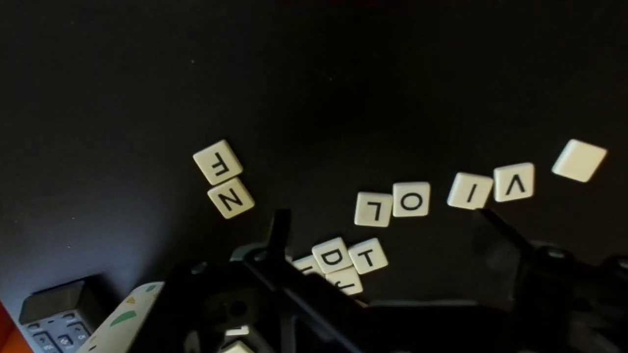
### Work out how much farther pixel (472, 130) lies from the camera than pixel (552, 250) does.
60 millimeters.

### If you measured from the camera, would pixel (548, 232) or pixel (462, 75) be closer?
Pixel (462, 75).

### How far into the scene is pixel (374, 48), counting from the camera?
165 millimeters.

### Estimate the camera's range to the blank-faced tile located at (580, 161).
184 millimeters.

